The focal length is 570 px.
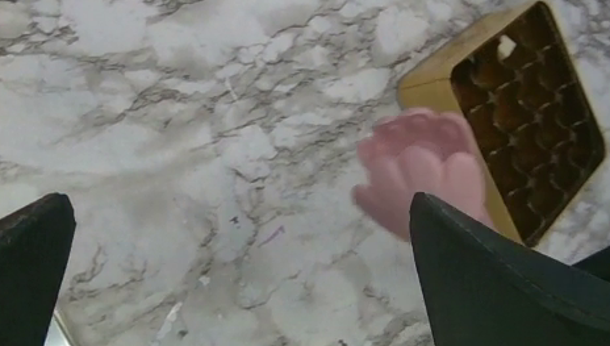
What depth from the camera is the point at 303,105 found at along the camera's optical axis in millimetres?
447

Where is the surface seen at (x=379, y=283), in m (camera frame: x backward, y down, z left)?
(-0.484, 0.091, -0.060)

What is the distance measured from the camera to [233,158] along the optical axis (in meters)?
0.41

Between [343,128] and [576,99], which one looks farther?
[576,99]

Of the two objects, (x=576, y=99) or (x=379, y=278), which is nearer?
(x=379, y=278)

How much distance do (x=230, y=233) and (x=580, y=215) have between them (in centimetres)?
44.3

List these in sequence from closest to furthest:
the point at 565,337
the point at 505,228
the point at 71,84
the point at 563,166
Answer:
the point at 565,337
the point at 71,84
the point at 505,228
the point at 563,166

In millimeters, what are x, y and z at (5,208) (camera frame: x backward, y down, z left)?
(-321, 21, 174)

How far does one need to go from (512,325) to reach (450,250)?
0.03 m

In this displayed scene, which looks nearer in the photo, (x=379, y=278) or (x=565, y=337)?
(x=565, y=337)

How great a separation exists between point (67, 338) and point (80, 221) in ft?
0.23

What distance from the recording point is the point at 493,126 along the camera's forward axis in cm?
50.4

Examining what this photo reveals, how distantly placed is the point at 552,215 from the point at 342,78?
0.24 m

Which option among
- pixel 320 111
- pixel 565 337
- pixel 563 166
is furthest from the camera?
pixel 563 166

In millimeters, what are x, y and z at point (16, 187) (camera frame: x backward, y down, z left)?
(-324, 9, 170)

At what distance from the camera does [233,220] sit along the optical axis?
1.335 feet

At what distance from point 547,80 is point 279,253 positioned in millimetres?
316

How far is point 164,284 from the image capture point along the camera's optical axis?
37.5 cm

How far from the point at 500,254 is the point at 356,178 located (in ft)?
1.22

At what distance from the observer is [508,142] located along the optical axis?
512 mm

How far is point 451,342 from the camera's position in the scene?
121 mm

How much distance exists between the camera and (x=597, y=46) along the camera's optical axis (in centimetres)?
70.8

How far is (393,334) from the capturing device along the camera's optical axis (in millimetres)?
490
